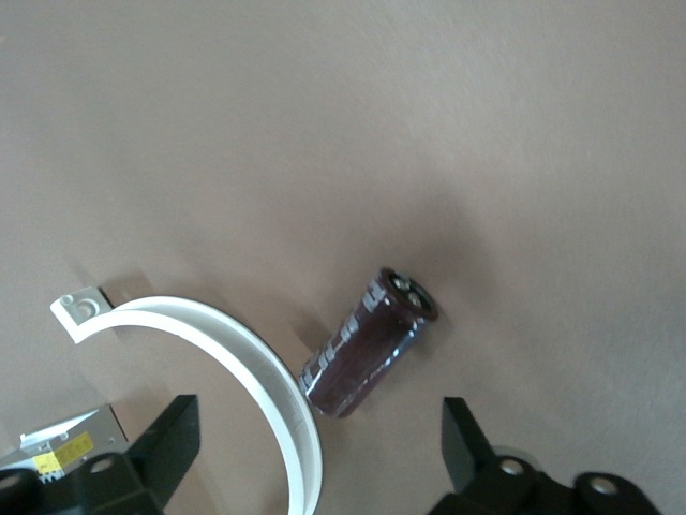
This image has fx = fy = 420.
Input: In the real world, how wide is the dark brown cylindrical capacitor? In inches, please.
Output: Approx. 1.0 in
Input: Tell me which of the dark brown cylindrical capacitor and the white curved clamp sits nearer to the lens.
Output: The dark brown cylindrical capacitor
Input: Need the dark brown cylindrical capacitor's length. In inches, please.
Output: Approx. 2.6 in
